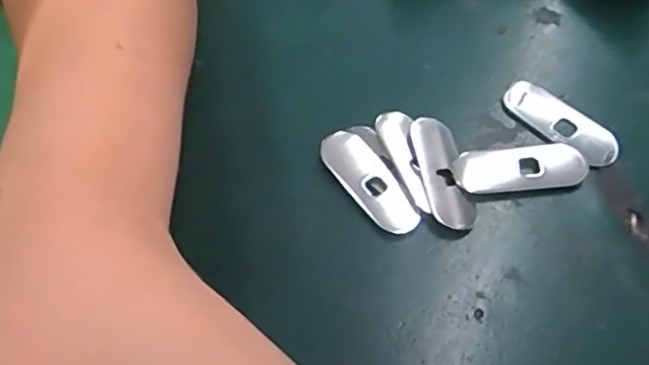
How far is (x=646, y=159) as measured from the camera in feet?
0.757

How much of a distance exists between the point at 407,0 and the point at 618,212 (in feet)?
0.449

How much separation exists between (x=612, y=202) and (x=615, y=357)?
0.193 ft

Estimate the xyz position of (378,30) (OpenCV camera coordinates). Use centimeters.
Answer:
(2.5, -7.1, 27.1)

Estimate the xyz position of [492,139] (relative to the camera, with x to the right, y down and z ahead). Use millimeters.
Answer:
(69, -18, 241)

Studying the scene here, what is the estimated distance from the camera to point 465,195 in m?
0.225

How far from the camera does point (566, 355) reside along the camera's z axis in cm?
19.7

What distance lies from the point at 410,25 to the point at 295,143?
8.3 centimetres

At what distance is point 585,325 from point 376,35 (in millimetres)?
151

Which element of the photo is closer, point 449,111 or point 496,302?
point 496,302

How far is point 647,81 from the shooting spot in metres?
0.247

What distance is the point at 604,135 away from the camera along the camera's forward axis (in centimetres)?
23.3

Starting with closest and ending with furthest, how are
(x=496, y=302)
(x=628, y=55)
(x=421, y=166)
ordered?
(x=496, y=302) → (x=421, y=166) → (x=628, y=55)

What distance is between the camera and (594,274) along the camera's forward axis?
209mm

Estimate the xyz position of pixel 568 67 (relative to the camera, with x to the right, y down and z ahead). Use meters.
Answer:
(0.107, -0.050, 0.256)

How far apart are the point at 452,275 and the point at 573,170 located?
0.064m

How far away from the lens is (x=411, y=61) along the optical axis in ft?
0.850

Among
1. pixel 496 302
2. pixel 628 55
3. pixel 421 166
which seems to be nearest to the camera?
pixel 496 302

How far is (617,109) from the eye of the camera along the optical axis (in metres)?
0.240

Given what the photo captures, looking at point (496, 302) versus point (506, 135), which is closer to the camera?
point (496, 302)

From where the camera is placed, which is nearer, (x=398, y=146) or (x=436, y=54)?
(x=398, y=146)

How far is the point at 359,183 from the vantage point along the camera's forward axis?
22.9 centimetres

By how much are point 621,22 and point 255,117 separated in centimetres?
17.5
